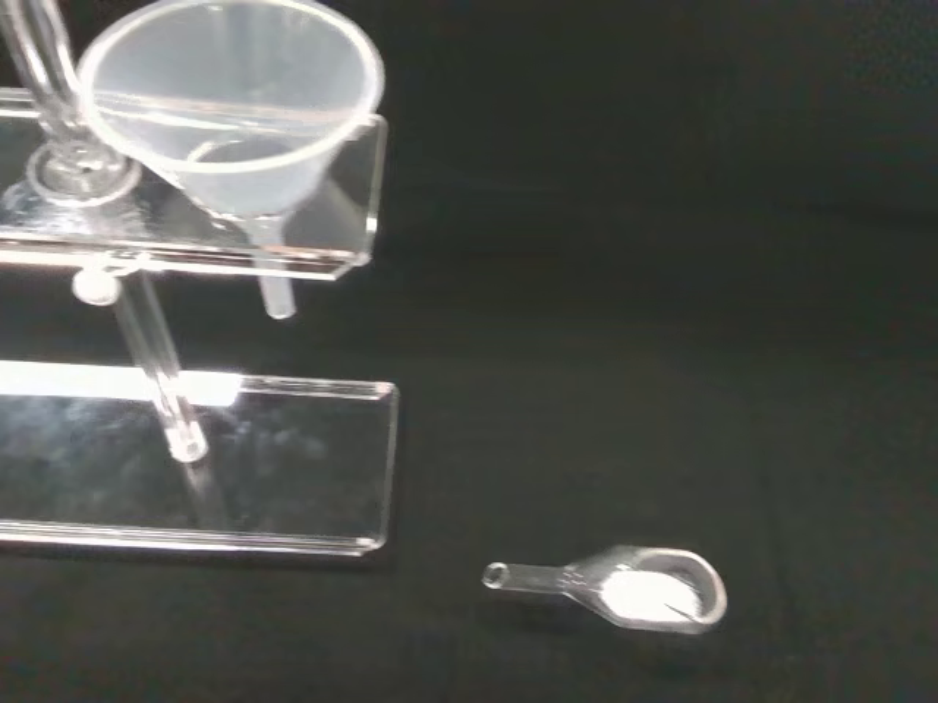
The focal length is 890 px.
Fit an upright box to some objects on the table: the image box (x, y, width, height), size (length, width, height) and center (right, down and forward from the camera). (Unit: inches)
1. small clear glass flask: [482, 545, 245, 89]; [4.2, 1.2, 0.8]; [2.4, 4.2, 16.0] in

